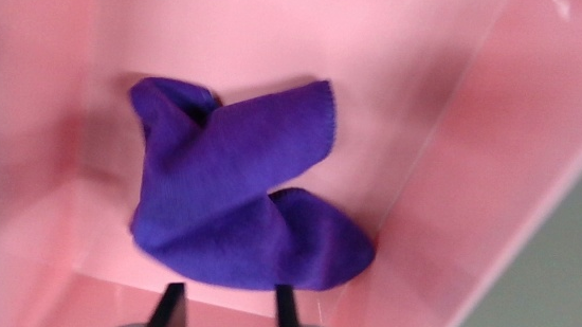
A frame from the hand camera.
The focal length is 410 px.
The axial distance from the jaws to the cloth at [235, 204] is 8.3 centimetres.
